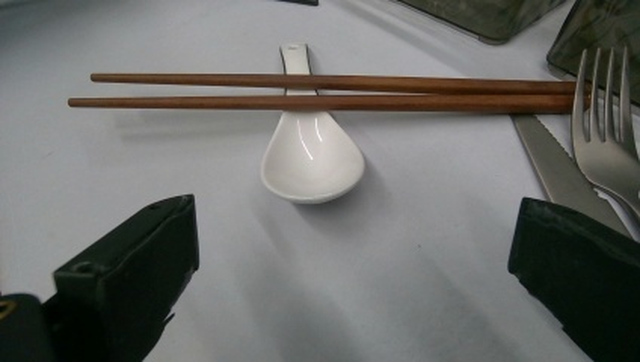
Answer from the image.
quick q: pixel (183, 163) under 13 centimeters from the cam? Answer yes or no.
No

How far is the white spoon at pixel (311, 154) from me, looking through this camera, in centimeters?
14.4 centimeters

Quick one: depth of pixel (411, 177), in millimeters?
144 millimeters

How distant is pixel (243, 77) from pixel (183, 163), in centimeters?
5.3 centimeters

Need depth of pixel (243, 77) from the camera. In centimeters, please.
16.4 centimeters

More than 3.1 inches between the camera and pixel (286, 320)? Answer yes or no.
Yes

